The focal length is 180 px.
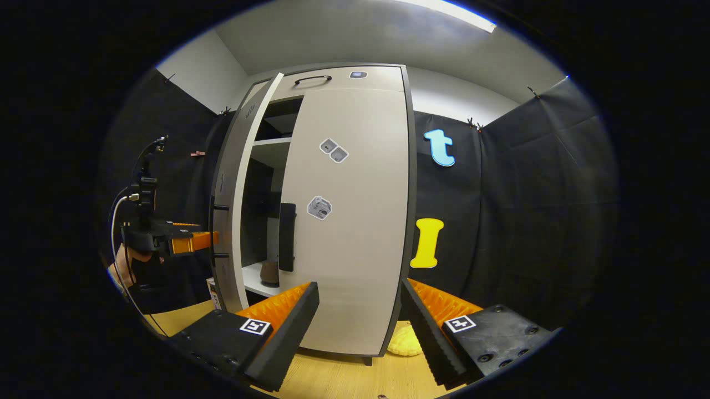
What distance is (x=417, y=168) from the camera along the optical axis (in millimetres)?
1029

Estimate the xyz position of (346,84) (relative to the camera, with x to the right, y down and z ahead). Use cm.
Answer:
(-2.7, -39.1, 39.6)

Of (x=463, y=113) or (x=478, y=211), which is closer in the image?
(x=478, y=211)

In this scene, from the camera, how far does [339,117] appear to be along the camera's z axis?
359 mm

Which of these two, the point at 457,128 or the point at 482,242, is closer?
the point at 482,242

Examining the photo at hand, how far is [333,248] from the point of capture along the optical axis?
33.1 cm

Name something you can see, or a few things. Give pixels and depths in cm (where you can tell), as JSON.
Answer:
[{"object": "grey shoe cabinet", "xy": [344, 79], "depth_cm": 39.8}, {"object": "wooden floor", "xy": [338, 377]}]

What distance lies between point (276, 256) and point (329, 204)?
1.637 ft

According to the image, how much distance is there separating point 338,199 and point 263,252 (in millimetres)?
523

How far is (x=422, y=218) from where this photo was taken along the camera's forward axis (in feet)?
3.312

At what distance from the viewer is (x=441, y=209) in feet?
3.290

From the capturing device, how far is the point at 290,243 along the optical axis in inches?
12.73

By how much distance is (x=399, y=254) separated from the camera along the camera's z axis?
12.81 inches

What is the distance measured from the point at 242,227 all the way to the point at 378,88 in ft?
2.150

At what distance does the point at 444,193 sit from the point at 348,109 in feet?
2.903

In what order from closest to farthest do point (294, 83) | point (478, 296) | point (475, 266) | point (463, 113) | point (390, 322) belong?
1. point (390, 322)
2. point (294, 83)
3. point (478, 296)
4. point (475, 266)
5. point (463, 113)

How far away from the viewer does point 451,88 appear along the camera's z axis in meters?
1.297

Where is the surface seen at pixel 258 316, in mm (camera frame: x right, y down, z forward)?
(-60, 78, 74)
